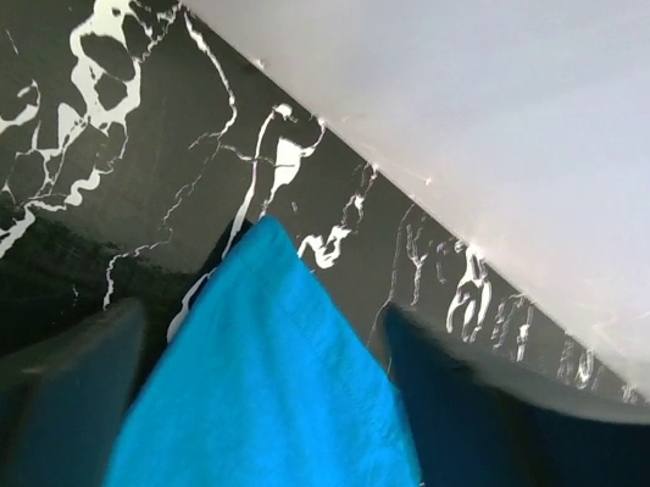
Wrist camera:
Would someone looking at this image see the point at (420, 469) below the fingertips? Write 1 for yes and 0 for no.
1

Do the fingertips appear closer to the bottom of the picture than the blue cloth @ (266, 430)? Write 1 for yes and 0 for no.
0

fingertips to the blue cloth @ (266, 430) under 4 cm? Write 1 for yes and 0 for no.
0

